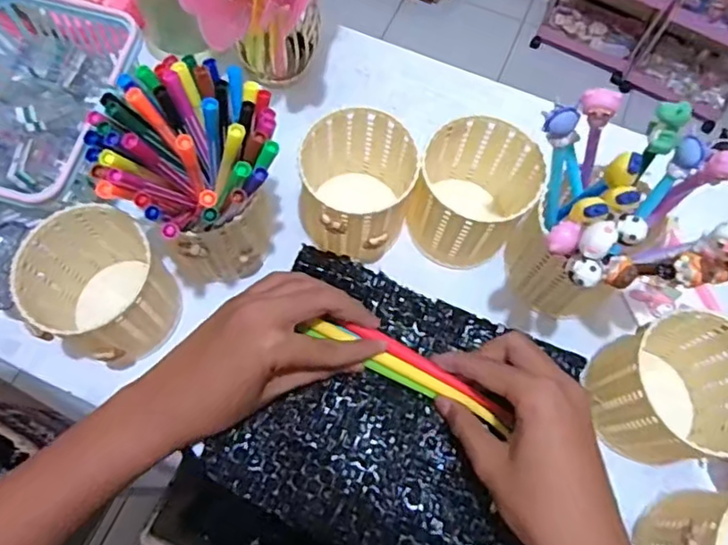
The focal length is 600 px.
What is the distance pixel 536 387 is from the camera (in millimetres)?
371

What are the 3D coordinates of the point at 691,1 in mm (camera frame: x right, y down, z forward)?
(867, -722, 1546)

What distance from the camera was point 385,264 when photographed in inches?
19.19

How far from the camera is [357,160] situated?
1.605 ft

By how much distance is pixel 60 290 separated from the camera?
1.532ft

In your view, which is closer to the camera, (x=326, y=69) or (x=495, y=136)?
(x=495, y=136)

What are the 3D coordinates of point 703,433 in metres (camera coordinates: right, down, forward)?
(0.240, 0.112, 0.447)

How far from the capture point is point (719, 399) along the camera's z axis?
1.456 ft

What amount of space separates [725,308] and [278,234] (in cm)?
36.0

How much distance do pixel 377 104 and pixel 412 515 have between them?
0.332 metres

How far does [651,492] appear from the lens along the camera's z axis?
451 mm

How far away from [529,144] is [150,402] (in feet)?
1.018

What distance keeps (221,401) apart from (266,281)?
0.091 meters

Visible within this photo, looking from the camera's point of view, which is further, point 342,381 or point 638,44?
point 638,44

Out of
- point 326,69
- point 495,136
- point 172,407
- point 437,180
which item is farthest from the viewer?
point 326,69

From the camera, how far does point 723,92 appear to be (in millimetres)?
1701

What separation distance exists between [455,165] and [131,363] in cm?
29.2

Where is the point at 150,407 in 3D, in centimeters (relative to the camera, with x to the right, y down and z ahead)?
(-13.6, 8.4, 39.0)

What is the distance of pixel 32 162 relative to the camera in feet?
1.380

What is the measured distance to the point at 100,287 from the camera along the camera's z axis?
472 mm

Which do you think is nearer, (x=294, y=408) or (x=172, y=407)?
(x=172, y=407)

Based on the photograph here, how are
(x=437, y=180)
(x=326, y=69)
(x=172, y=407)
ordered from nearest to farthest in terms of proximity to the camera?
(x=172, y=407), (x=437, y=180), (x=326, y=69)

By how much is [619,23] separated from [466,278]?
162.4cm
